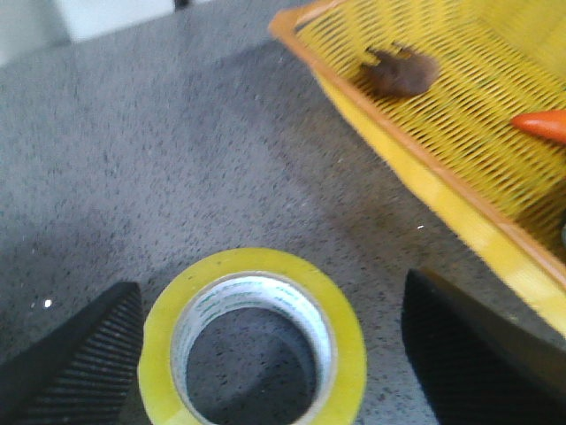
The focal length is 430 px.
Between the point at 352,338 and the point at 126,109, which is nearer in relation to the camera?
the point at 352,338

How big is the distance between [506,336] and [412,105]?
0.341 metres

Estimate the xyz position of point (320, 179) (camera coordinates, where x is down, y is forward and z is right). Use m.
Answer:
(-0.011, 0.344, 0.029)

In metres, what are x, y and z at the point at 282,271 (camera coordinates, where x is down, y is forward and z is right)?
(0.045, 0.248, -0.001)

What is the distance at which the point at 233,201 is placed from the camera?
330 millimetres

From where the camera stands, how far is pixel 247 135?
37.1 cm

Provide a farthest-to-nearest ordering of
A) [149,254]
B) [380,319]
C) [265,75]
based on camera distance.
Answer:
[265,75] > [149,254] > [380,319]

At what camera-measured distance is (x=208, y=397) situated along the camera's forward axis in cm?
24.9

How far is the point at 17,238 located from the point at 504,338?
32.3cm

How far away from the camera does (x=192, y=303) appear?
23.4 cm

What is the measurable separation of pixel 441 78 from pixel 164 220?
0.283 m

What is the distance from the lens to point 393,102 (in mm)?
394

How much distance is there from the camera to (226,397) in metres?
0.250

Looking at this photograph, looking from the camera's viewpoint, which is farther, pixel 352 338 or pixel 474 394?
pixel 352 338

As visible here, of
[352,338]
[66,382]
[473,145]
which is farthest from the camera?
[473,145]

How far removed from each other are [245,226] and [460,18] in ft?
0.998

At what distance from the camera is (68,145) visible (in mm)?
360

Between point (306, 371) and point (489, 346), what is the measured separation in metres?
0.203

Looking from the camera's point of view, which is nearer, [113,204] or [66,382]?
[66,382]

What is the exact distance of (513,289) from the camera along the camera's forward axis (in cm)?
29.7

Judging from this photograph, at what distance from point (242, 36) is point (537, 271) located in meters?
0.345

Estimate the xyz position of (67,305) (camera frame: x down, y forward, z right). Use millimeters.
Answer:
(71, 279, -138)

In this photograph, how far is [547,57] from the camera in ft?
1.399
